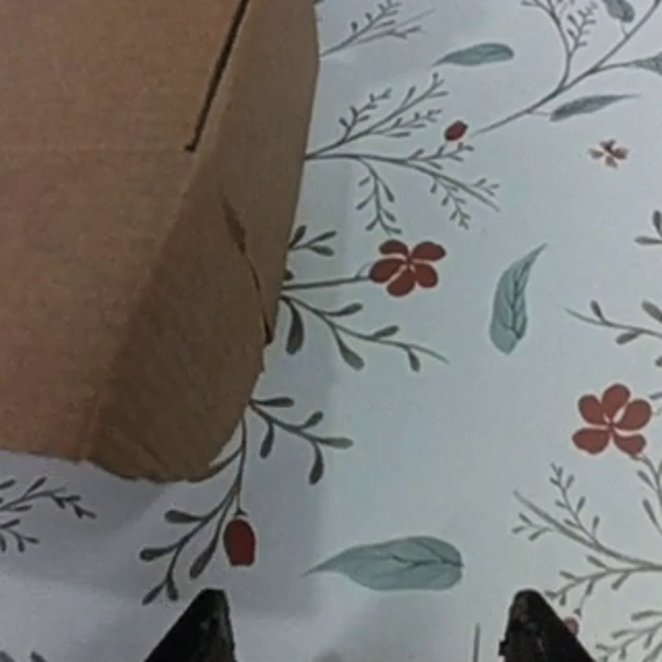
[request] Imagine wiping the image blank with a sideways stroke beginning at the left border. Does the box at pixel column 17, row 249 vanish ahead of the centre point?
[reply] yes
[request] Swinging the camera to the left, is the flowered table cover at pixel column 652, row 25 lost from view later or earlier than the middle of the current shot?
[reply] earlier
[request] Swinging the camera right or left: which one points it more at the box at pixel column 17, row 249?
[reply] left
